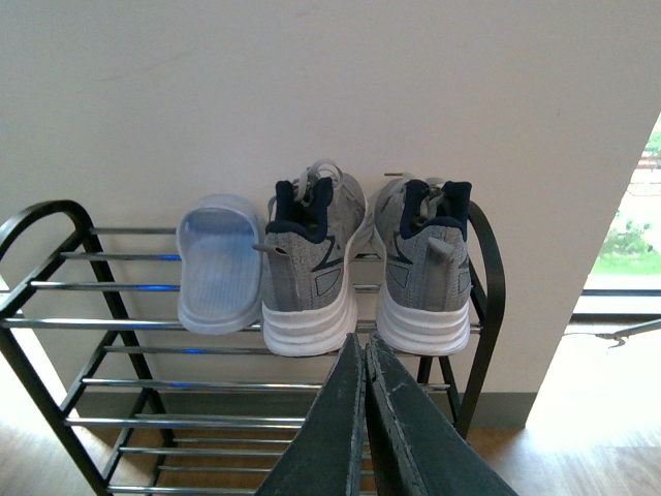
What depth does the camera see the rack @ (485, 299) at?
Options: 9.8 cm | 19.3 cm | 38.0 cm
38.0 cm
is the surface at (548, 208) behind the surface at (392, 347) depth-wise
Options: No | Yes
Yes
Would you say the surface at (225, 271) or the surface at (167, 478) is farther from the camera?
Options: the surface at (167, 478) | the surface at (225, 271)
the surface at (167, 478)
